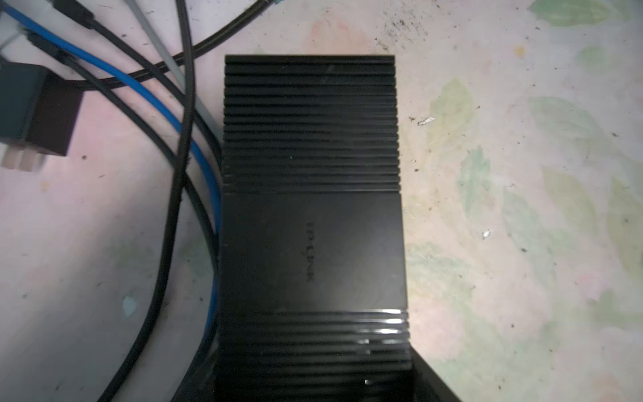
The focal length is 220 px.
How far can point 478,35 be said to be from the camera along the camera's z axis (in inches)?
6.32

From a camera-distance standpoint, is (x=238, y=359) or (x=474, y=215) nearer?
(x=238, y=359)

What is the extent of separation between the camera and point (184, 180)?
145 millimetres

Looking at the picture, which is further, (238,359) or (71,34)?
(71,34)

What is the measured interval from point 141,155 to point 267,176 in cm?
14.4

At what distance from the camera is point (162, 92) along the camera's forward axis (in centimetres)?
16.9

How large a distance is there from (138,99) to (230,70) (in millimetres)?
141

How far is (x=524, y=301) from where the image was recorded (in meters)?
0.14

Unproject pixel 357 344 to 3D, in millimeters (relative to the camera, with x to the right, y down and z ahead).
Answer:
(13, 34, 65)

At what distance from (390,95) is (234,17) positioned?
0.17m

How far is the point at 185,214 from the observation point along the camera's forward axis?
155 mm

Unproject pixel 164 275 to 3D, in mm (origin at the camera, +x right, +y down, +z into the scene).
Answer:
(-95, 33, 144)

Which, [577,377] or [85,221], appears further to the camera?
[85,221]

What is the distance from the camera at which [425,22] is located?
16.4 cm

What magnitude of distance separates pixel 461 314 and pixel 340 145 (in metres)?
0.13

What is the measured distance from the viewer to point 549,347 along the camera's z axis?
13.2 cm

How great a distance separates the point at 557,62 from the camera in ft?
0.51
